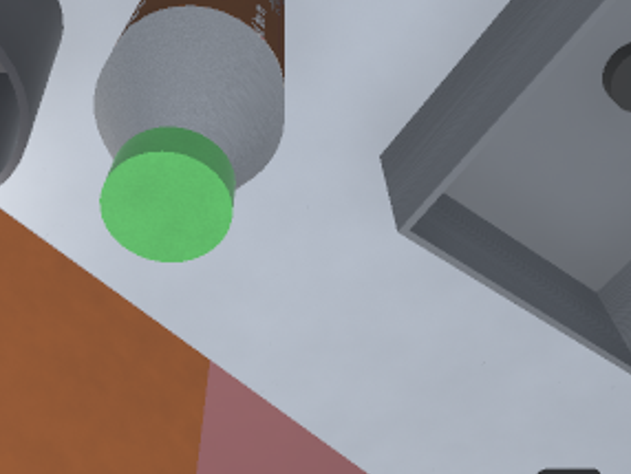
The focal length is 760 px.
depth excess of point column 387, row 386 over the bottle at pixel column 193, row 98 (mm): 259
depth excess of point column 532, row 426 over point column 118, row 179 (mm): 303
depth excess of point column 29, row 329 over point column 279, row 104 (mm): 652
depth excess of point column 329, row 93 over point column 146, row 217 (mm): 170
distance between the bottle at pixel column 193, row 98 and point column 146, row 217 (mm): 34
